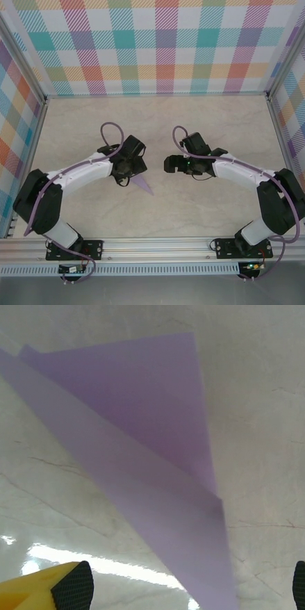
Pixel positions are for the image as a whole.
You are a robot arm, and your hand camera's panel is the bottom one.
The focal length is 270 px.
Query: How much space is there between your fingertips and the paper plane at pixel (145, 465)?
Result: about 0.070 meters
